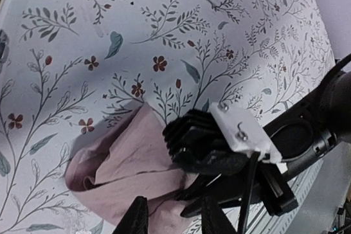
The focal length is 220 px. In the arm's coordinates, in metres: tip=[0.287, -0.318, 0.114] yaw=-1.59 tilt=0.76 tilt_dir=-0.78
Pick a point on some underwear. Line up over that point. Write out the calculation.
Underwear: at (118, 167)
Going straight down, the gripper lands at: (113, 163)
Error right in the picture ≈ 0.005 m
Error up in the picture ≈ -0.005 m
Picture right, in the arm's axes = (cos(yaw), sin(yaw)) = (cos(-1.59), sin(-1.59)) = (-0.019, -1.000)
Picture up, in the arm's axes = (-sin(yaw), cos(yaw)) = (1.000, -0.019)
Move = error right * picture right + error up * picture up = 0.005 * (-0.019, -1.000) + (-0.005) * (1.000, -0.019) = (-0.005, -0.005) m
Goal = tip + move = (0.287, -0.318) + (-0.005, -0.005) = (0.282, -0.323) m
Length of the move = sqrt((-0.005)^2 + (-0.005)^2) = 0.007 m
Lined up before moving (within 0.02 m)? 0.007 < 0.02, so yes
